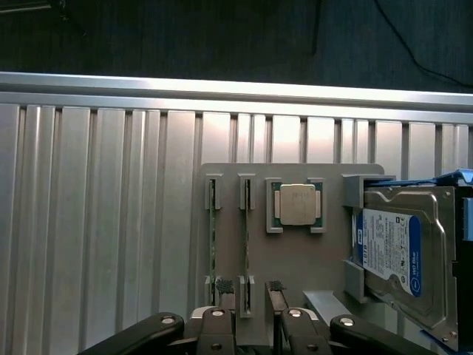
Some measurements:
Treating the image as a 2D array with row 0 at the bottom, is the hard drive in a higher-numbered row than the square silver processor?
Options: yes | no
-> no
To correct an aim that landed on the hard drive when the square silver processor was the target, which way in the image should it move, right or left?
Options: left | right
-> left
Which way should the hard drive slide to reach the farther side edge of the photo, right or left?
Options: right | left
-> left
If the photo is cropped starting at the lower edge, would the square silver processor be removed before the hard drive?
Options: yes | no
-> no
